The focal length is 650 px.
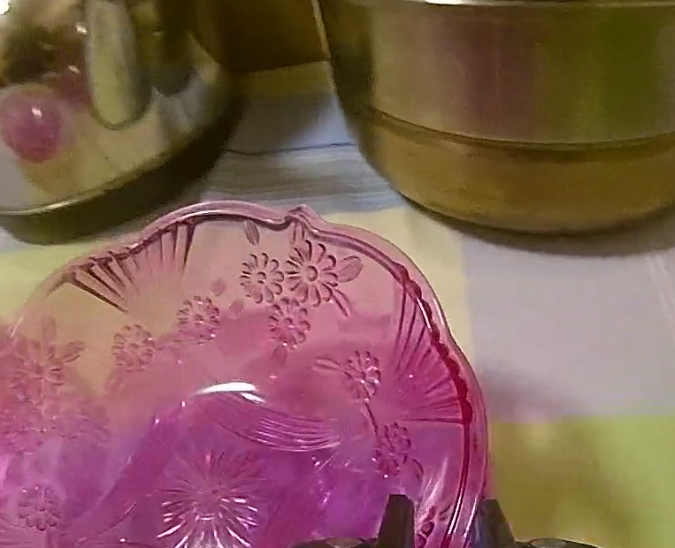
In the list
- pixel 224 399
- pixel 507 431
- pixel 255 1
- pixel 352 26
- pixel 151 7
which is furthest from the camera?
pixel 255 1

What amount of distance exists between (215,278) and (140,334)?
0.033m

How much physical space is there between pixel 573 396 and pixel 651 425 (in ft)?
0.124

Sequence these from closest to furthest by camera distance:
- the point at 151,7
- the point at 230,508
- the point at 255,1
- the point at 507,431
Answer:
the point at 230,508, the point at 507,431, the point at 151,7, the point at 255,1

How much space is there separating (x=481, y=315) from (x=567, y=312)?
4.3 cm

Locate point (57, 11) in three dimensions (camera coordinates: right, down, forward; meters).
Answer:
(-0.174, -0.161, 0.354)

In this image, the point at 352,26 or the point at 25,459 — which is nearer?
the point at 25,459

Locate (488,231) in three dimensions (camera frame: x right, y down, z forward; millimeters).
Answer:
(84, -25, 363)

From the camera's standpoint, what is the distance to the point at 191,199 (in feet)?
1.453

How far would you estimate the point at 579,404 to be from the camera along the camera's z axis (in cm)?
27.4

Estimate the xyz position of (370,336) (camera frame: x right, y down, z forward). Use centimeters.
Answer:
(1.0, 1.9, 20.2)

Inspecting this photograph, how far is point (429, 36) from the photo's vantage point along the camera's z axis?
28.3 centimetres

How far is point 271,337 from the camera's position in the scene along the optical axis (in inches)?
8.65

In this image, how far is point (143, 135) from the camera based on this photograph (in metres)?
0.416

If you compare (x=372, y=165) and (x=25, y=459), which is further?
(x=372, y=165)

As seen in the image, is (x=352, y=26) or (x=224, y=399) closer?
(x=224, y=399)

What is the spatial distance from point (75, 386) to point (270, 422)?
0.230 ft

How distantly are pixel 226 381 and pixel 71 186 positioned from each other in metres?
0.264

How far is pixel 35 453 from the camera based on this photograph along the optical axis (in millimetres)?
202

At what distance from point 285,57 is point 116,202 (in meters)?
0.204

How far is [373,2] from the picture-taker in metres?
0.289

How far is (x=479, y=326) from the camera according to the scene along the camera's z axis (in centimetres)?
31.7

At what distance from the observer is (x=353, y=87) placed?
13.80 inches
